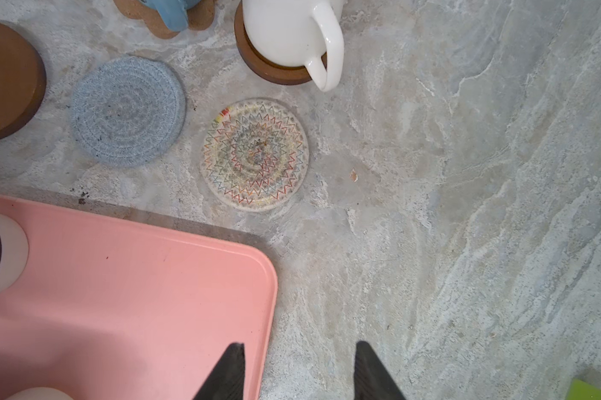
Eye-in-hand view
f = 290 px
The grey-blue crochet coaster near 129,110 and the paw-shaped coaster near 206,15 sit about 12.2 cm from each other.
Straight-line distance, the cream-white mug near 287,9 to the cream crochet coaster near 254,153: 11.9 cm.
The photo places the cream-white mug near 287,9 at a depth of 22.5 cm.
The distance from the dark wooden coaster near 266,69 to the table near 474,186 is 24.8 cm.
